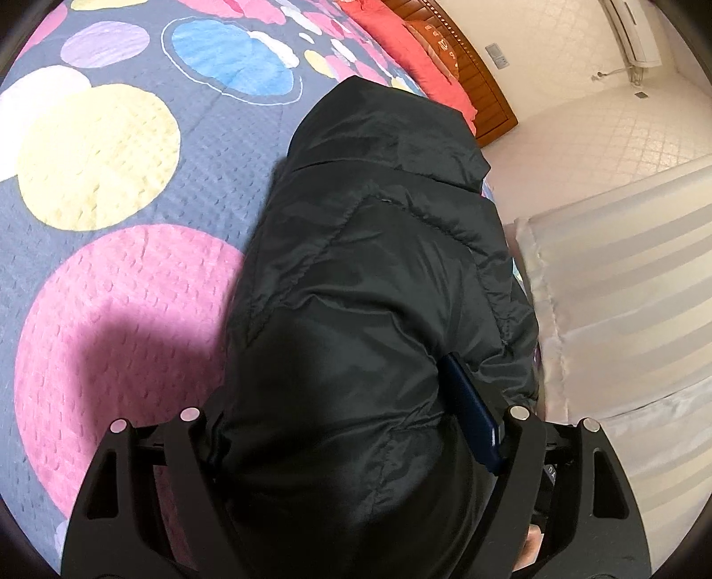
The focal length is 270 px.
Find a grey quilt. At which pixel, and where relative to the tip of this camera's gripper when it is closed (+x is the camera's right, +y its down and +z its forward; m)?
[133,177], offset (-0.111, -0.090, -0.036)

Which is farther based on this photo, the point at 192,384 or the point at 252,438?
the point at 192,384

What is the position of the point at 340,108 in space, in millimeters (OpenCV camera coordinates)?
(-8, -94, 121)

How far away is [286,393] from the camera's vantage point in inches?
2.85

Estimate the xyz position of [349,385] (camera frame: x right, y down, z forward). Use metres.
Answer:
(-0.002, 0.027, 0.074)

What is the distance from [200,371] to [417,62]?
1.245 m

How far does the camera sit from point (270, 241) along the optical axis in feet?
0.329

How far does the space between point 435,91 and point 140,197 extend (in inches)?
47.63

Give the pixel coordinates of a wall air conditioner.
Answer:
(631, 31)

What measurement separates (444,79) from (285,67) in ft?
3.538

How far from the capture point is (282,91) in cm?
20.7

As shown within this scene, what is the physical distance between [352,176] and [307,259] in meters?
0.042

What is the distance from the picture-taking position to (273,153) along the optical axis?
17.8 centimetres

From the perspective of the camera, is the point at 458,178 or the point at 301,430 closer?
the point at 301,430

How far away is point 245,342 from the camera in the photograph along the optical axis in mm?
87

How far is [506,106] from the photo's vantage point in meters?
1.237

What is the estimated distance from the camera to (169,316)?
0.100 m

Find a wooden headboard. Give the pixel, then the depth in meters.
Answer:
(481, 75), 1.109 meters

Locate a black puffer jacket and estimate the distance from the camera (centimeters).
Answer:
(374, 267), 9.1 centimeters

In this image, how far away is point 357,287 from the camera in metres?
0.085

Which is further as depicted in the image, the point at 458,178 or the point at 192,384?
the point at 458,178
